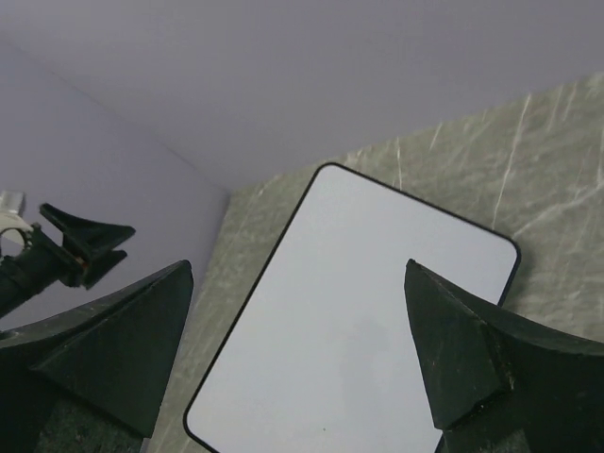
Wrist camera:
What's the depth to the whiteboard located at (310, 359)? Measure in millimetres.
494 millimetres

Estimate how far the whiteboard located at (310, 359) sits to the left or right of the gripper tips. Measure in millimetres.
6 millimetres to the right

